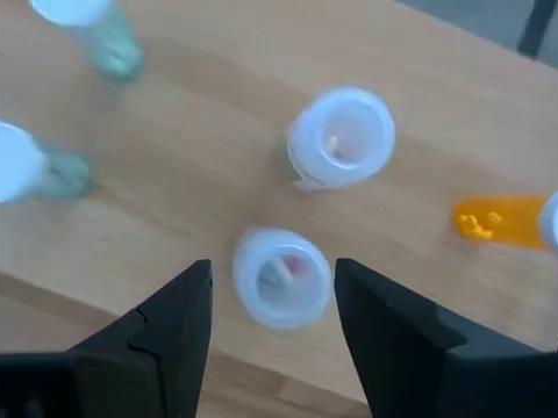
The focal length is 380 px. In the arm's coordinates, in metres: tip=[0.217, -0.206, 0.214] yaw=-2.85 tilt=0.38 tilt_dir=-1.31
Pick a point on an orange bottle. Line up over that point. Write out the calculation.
Orange bottle: pixel (516, 221)
Going straight down, the gripper lands at: (276, 268)
Error right in the picture: about 0.100 m
Error up in the picture: about 0.015 m
Picture right, in the arm's axes = (cos(yaw), sin(yaw)) = (cos(-2.85), sin(-2.85)) = (-0.958, -0.287)
Picture up, in the arm's axes = (-sin(yaw), cos(yaw)) = (0.287, -0.958)
Move = error right * picture right + error up * picture up = 0.100 * (-0.958, -0.287) + 0.015 * (0.287, -0.958) = (-0.091, -0.043) m
New position = tip + move = (0.217, -0.206) + (-0.091, -0.043) = (0.126, -0.249) m
Length of the move = sqrt((-0.091)^2 + (-0.043)^2) = 0.101 m
Already lined up (within 0.02 m)? 0.101 >= 0.02, so no
